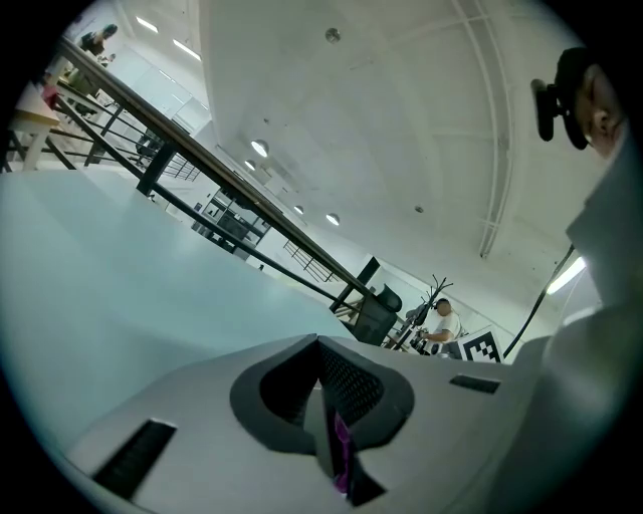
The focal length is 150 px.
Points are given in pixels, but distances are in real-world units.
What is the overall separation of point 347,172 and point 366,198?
86.4cm

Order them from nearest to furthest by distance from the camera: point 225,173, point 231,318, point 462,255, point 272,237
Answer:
1. point 231,318
2. point 225,173
3. point 462,255
4. point 272,237

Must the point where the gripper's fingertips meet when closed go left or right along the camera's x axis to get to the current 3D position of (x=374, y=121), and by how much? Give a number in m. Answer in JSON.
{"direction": "right", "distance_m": 0.912}

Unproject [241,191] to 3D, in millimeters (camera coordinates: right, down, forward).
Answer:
(-334, -277, 566)

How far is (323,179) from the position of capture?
13.743ft

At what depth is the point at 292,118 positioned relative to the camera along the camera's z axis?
8.948ft

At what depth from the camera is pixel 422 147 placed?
1.923 meters

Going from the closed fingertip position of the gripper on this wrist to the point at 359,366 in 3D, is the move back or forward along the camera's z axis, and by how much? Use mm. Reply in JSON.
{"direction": "back", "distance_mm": 48}

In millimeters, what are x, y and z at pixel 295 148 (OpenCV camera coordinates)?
(-689, -2973, 3586)

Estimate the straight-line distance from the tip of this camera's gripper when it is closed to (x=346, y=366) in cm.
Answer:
4.1

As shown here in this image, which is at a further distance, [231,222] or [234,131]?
[231,222]

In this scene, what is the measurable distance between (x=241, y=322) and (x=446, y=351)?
0.366 m

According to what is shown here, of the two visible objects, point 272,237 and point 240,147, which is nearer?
point 240,147

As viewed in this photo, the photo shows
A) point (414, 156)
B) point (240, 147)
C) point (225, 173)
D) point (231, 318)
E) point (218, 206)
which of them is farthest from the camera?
point (218, 206)

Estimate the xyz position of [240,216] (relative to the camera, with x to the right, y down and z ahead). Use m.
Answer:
(-3.593, -1.818, 6.194)

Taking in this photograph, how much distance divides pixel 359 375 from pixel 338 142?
12.458 ft

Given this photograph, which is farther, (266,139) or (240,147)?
(240,147)

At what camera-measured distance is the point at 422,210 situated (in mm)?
2949

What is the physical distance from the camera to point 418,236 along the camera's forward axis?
374.5 cm

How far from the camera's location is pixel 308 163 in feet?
12.791

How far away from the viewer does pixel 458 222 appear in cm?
255.5

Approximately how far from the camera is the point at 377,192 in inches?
135.68

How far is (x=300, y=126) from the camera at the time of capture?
9.438 feet

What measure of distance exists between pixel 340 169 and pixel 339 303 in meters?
3.495

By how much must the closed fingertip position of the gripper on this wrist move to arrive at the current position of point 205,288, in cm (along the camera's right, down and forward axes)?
(-26.2, 1.6, 17.3)

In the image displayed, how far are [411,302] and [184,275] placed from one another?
5.773 metres

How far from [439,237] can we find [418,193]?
1391mm
